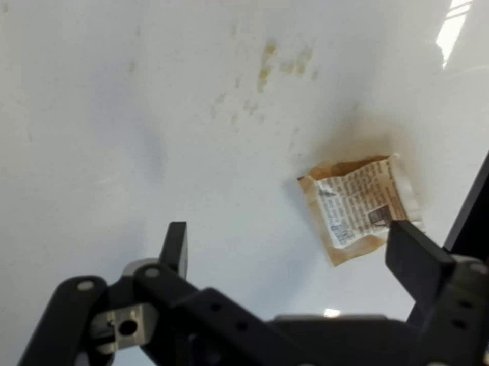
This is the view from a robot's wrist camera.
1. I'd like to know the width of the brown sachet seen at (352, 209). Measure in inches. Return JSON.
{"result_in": 2.0}
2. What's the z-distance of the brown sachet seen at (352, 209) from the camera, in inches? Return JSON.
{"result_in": 7.1}
